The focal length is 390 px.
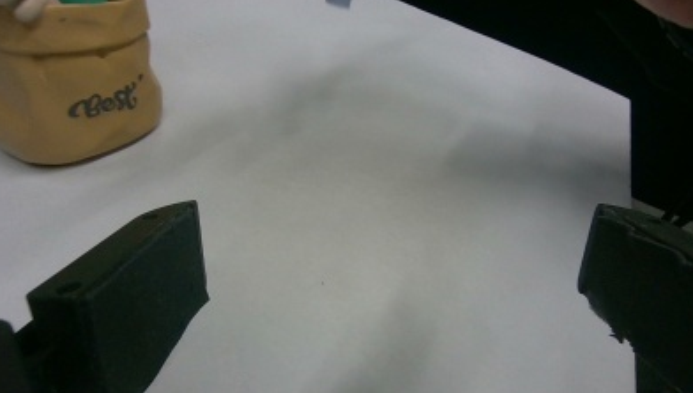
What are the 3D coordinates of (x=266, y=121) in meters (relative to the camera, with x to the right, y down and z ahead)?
(-0.054, -0.051, 0.263)

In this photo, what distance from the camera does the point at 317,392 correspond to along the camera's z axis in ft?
0.474

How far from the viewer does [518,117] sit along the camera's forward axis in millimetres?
346

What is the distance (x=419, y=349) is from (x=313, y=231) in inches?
3.07

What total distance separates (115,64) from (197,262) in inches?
5.99

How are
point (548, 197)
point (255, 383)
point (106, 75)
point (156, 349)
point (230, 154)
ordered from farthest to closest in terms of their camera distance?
point (548, 197) → point (230, 154) → point (106, 75) → point (255, 383) → point (156, 349)

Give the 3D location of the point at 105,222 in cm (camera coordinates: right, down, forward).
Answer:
(-11.2, 1.2, 18.0)

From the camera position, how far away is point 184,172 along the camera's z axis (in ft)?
0.699

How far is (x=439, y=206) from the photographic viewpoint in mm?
236

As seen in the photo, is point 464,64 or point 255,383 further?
point 464,64

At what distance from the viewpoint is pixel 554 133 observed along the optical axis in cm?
33.8

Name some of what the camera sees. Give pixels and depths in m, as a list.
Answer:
- cup (68, 87): 0.173 m

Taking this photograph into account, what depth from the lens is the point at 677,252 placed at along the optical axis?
0.065 metres

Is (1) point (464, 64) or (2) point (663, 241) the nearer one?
(2) point (663, 241)

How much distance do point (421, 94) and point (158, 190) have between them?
231 mm

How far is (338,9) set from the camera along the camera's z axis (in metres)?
0.444

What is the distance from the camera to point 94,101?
0.606ft

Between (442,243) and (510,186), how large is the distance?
0.087 m
